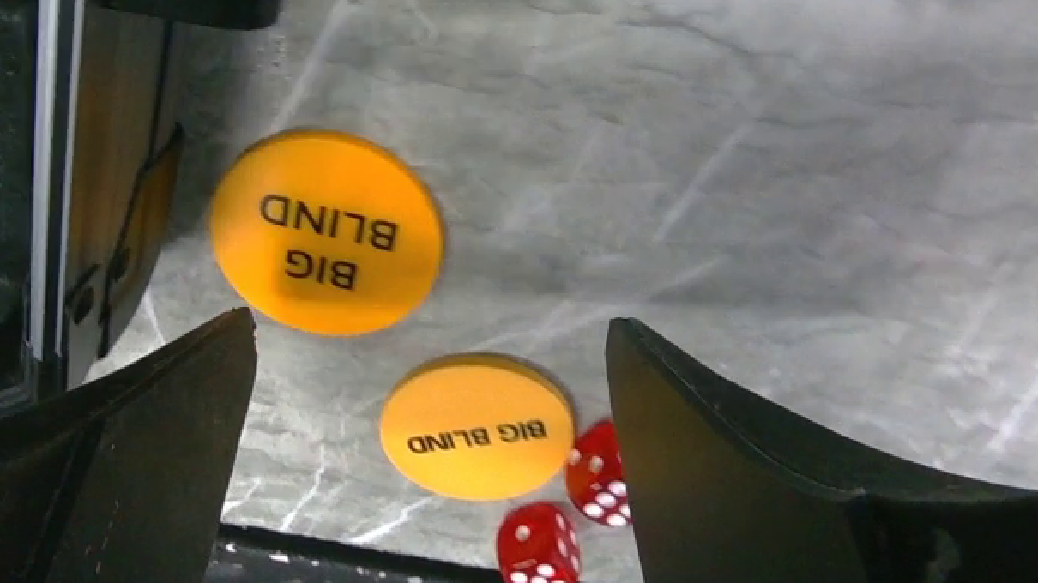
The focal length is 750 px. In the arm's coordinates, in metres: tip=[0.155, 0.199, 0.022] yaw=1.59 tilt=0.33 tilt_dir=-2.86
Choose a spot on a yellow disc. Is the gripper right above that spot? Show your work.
Yellow disc: at (323, 211)
Spot straight below the gripper: (435, 287)
Offset right in the image ≈ -0.023 m
Offset up in the image ≈ 0.018 m
Image right, in the arm's axes = (cos(yaw), sin(yaw)) = (cos(1.59), sin(1.59)) = (-0.019, 1.000)
Image up, in the arm's axes = (-sin(yaw), cos(yaw)) = (-1.000, -0.019)
Move = offset right × image right + offset up × image up = -0.023 × (-0.019, 1.000) + 0.018 × (-1.000, -0.019) = (-0.018, -0.023) m
New position = tip + move = (0.155, 0.199) + (-0.018, -0.023) = (0.137, 0.176) m
Length of the move = √((-0.018)² + (-0.023)²) = 0.029 m
Lined up (within 0.02 m)? 0.029 ≥ 0.02, so no
